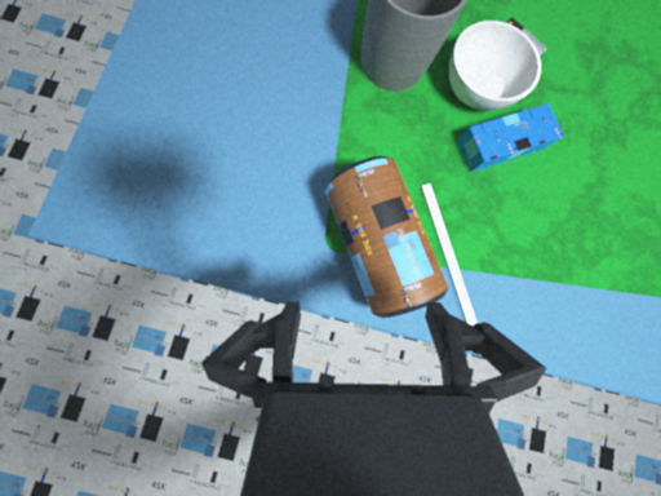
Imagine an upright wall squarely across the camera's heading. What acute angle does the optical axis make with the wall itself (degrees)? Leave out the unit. 9
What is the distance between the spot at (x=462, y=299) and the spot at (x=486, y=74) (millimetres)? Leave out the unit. 245
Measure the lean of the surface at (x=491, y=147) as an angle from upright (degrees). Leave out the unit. 90
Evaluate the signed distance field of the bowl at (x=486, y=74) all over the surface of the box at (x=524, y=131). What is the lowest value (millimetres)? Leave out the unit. 9
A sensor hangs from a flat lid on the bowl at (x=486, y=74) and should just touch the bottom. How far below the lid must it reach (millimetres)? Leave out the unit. 31
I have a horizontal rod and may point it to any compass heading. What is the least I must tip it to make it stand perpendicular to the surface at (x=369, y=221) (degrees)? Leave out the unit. 63
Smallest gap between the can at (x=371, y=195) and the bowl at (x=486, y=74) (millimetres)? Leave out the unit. 110
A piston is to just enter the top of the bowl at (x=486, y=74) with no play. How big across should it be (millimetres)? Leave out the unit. 82
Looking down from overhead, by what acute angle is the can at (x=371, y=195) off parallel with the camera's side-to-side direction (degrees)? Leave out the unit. 69
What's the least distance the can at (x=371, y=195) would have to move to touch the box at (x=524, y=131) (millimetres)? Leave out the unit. 90
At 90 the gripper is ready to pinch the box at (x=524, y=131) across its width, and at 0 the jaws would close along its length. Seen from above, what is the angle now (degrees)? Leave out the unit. 19
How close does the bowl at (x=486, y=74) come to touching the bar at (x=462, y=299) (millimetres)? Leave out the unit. 89
